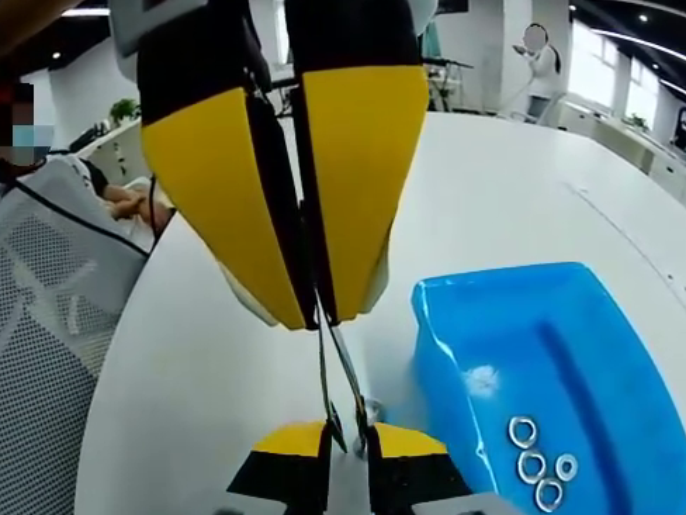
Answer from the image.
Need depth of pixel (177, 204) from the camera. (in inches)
1.9
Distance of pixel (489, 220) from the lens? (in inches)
11.0
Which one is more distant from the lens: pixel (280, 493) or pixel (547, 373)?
pixel (547, 373)
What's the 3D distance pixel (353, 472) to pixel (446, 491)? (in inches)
3.0
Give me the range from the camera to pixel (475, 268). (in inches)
8.8
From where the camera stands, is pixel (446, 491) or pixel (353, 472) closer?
pixel (446, 491)
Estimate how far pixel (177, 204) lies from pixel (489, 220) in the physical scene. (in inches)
11.6
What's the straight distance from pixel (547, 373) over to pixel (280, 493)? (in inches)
6.5
